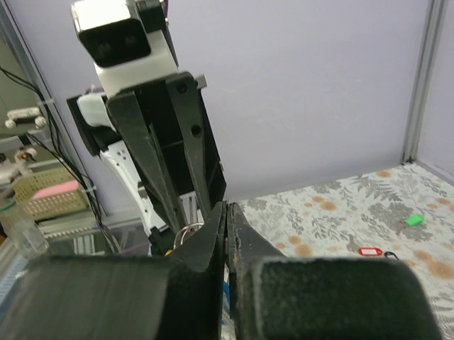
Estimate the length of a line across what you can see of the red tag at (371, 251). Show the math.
True span ≈ 4.9 cm
Opposite edges: (358, 251), (381, 251)
Span in pixels = 381 - 358 = 23 px
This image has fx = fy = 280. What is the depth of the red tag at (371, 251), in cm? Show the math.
Depth = focal length * true span / span in pixels = 280 * 4.9 / 23 = 59.7 cm
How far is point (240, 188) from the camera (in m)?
0.903
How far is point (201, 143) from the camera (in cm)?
19.9
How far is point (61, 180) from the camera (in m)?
1.082
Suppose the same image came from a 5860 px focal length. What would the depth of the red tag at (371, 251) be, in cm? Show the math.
Depth = focal length * true span / span in pixels = 5860 * 4.9 / 23 = 1248.4 cm
